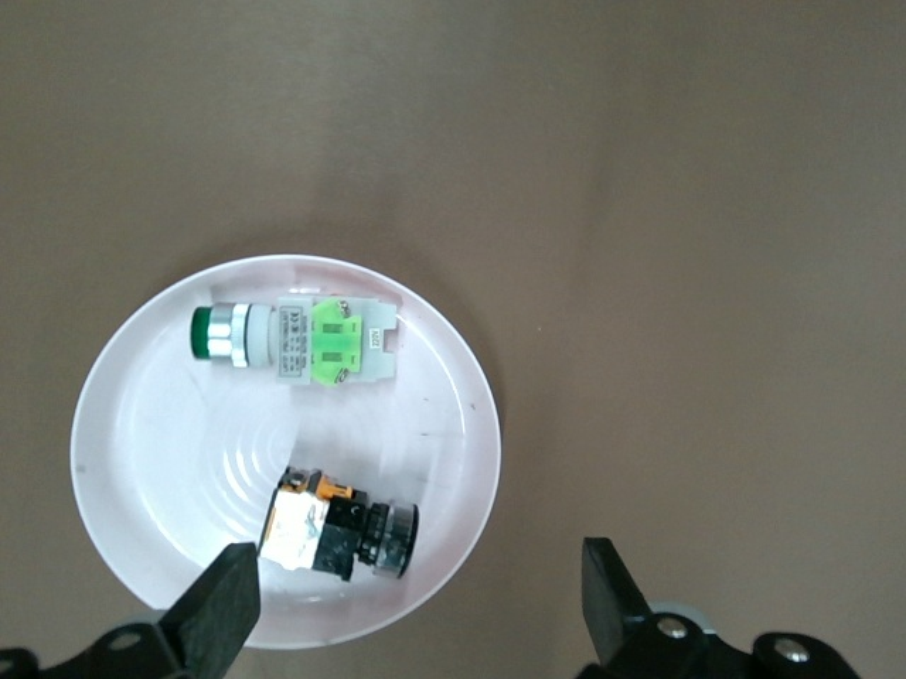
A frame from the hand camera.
Of the switch near (340,532) and the plate near (157,453), the object located closer to the end-effector's fingertips is the switch.
For the green component near (305,341) to get to the plate near (157,453), it must be dragged across the image to the left.
Sliding the green component near (305,341) over to the switch near (340,532) would move it in the image in this vertical direction: down.
